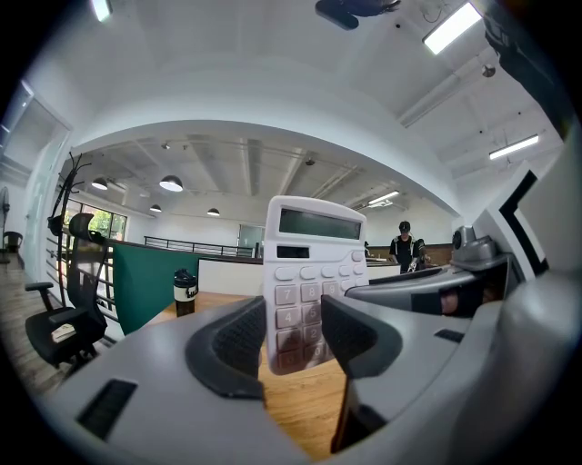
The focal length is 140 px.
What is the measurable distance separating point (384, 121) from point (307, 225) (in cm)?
266.4

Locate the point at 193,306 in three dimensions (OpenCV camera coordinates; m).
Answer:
(-0.360, 0.280, 0.406)

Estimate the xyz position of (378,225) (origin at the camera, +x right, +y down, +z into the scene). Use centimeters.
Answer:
(332.8, -20.1, 467.2)

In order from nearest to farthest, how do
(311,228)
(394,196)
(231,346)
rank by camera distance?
(231,346), (311,228), (394,196)

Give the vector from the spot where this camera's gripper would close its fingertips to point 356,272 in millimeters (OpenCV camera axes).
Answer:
(55, -14, 13)

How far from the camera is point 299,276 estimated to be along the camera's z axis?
4.06 inches

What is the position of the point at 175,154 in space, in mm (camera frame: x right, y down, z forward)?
(-3299, -2182, 2924)

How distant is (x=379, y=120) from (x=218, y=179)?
5006mm

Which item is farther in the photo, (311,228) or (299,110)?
(299,110)

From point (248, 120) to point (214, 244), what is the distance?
557.7 cm

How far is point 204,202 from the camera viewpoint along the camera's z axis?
211.08 inches

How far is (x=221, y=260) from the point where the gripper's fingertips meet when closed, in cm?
81.4

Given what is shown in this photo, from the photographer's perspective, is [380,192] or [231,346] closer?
[231,346]

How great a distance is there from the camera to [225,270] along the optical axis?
782 millimetres

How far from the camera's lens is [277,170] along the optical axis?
422.5cm

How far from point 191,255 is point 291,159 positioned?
366.7cm

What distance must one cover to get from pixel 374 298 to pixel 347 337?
4.1 cm

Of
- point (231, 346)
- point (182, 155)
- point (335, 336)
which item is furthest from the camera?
point (182, 155)

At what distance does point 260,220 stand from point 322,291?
6105mm

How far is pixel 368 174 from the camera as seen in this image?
3.494 metres

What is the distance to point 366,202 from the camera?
443.0cm

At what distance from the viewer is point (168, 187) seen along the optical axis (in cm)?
227.4

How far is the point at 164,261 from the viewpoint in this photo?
0.679 m

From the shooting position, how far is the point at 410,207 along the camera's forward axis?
374.6cm

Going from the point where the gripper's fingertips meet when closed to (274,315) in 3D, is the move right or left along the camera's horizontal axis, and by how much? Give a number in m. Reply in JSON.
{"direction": "left", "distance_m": 0.020}

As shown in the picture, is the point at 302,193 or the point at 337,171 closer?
the point at 337,171

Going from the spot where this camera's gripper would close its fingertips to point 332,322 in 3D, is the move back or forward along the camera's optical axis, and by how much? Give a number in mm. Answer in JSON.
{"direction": "back", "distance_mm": 32}
